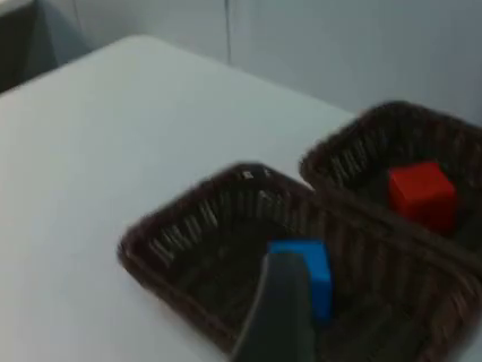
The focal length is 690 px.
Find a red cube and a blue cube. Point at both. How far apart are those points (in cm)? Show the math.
Red cube: at (423, 195), depth ≈ 66.7 cm
Blue cube: at (315, 255), depth ≈ 61.3 cm
Difference across the image ≈ 12.1 cm
Depth difference = 66.7 − 61.3 = 5.4 cm
Total distance = √(difference across the image² + depth difference²) = √(12.1² + 5.4²) = 13.3 cm
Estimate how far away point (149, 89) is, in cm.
101.2
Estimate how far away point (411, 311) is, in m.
0.615
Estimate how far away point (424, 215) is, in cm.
67.5
